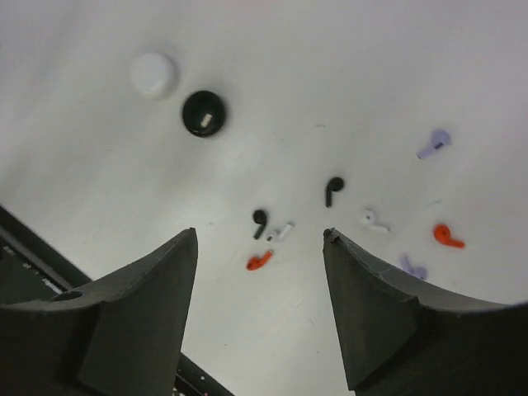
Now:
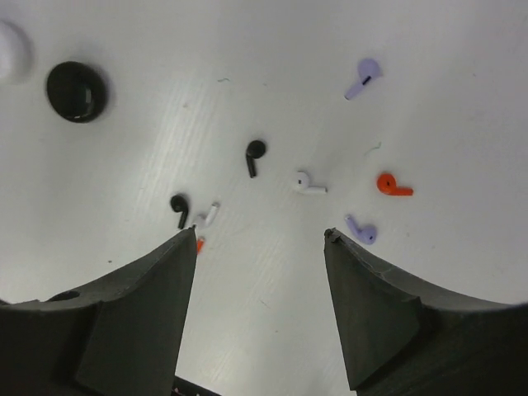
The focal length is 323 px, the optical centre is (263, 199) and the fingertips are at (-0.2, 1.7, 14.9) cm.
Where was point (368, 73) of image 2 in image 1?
[440, 140]
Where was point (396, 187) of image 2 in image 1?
[450, 238]
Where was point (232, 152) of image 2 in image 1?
[314, 183]
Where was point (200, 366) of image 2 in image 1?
[238, 373]
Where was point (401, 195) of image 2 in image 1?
[453, 246]
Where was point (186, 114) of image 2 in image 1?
[283, 146]
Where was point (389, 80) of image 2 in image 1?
[457, 149]
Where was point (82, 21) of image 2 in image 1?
[222, 63]
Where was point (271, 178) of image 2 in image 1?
[343, 211]
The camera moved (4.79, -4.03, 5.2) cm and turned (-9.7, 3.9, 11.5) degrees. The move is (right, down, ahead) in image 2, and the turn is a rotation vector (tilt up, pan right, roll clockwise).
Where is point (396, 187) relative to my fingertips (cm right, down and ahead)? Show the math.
Same point in image 1: (450, 238)
Lens distortion: small
Corrected for the turn = (450, 238) rotated by (9.7, -3.9, -11.5) degrees = (421, 148)
Disparity in y = 148 − 187 = -39 px
Pixels from centre = 148 − 199 = -51 px
Depth = (focal length × move down − pixels from centre × move ahead) / disparity = (323 × (-4.03) − (-51) × 5.2) / (-39) = (-1301.69 − (-265.2)) / (-39) = -1036.49 / (-39) = 26.6 cm
Right of the camera = (x − centre x) × depth / focal length = (396 − 263) × 26.6 / 323 = 11.0 cm
Down from the camera = (y − centre y) × depth / focal length = (187 − 199) × 26.6 / 323 = -1.0 cm
From the fingertips = (right, down, depth) − fingertips = (11.0, -1.0, 26.6) − (-0.2, 1.7, 14.9) = (11.2, -2.7, 11.7) cm
If I closed now, would that point be between the fingertips? no
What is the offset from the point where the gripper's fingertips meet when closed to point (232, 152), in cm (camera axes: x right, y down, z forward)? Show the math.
Same point in image 1: (314, 183)
Lens distortion: small
Corrected for the turn = (314, 183) rotated by (9.7, -3.9, -11.5) degrees = (283, 120)
Disparity in x = 283 − 232 = 51 px
Pixels from centre = 283 − 263 = 20 px
Depth = (focal length × move right − pixels from centre × move ahead) / disparity = (323 × 4.79 − 20 × 5.2) / 51 = (1547.17 − 104) / 51 = 1443.17 / 51 = 28.3 cm
Right of the camera = (x − centre x) × depth / focal length = (232 − 263) × 28.3 / 323 = -2.7 cm
Down from the camera = (y − centre y) × depth / focal length = (152 − 199) × 28.3 / 323 = -4.1 cm
From the fingertips = (right, down, depth) − fingertips = (-2.7, -4.1, 28.3) − (-0.2, 1.7, 14.9) = (-2.5, -5.8, 13.4) cm
If I closed now, would that point be between the fingertips? no
